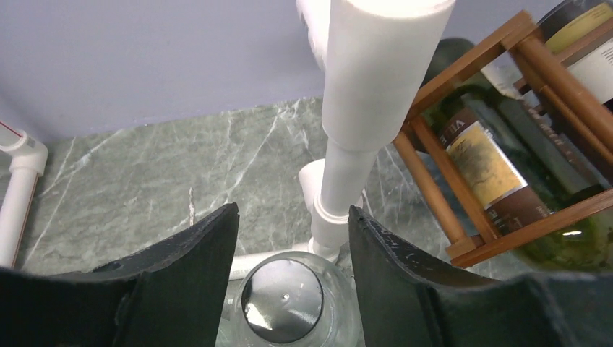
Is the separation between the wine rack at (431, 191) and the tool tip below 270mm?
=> Yep.
